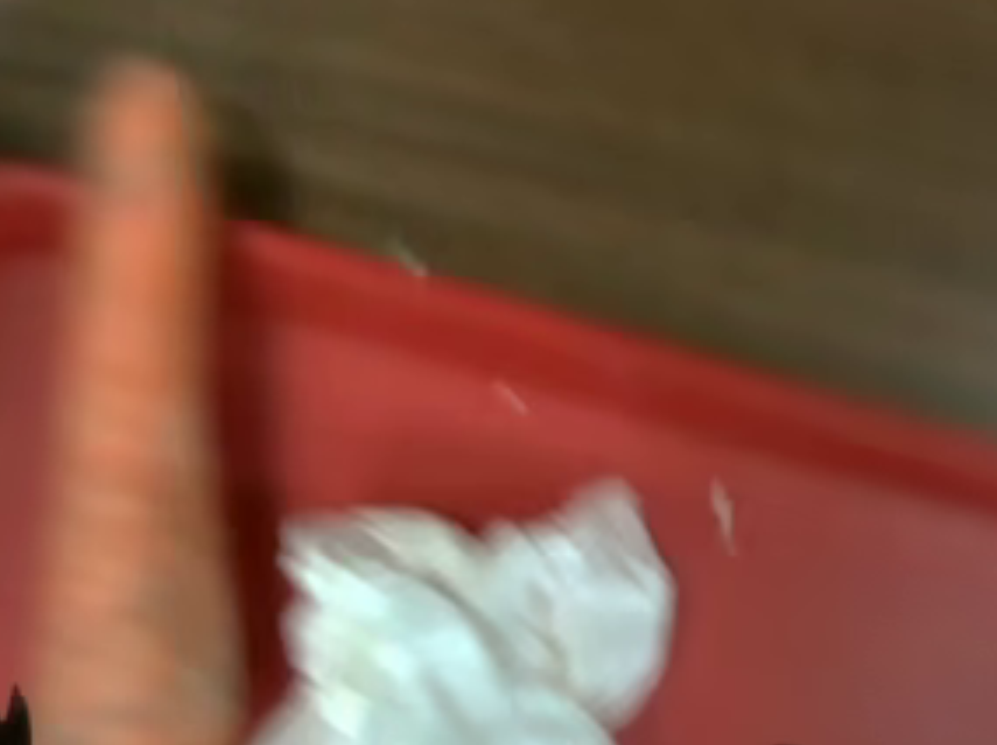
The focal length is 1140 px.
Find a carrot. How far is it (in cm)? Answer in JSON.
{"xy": [138, 652], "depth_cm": 19.0}
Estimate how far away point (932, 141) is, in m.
0.240
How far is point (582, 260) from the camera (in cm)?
23.2
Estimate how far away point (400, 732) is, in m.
0.203
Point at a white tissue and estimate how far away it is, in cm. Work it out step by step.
Pixel: (481, 645)
Edges: (297, 680), (666, 639)
Span in the image = √((666 - 297)² + (680 - 639)²) = 371 px
True span ≈ 7.0 cm
Distance from the camera = focal length · true span / span in the image = 1140 · 7.0 / 371 = 21.5 cm
